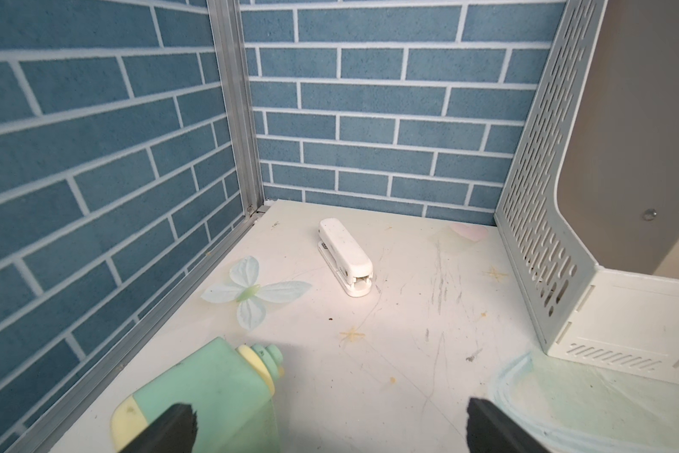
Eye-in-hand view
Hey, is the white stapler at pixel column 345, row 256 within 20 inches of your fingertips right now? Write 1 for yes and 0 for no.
1
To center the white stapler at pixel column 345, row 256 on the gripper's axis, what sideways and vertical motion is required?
right by 0.7 inches, down by 2.7 inches
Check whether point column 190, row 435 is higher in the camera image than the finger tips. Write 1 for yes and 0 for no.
0
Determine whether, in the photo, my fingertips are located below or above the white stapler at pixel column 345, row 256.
below
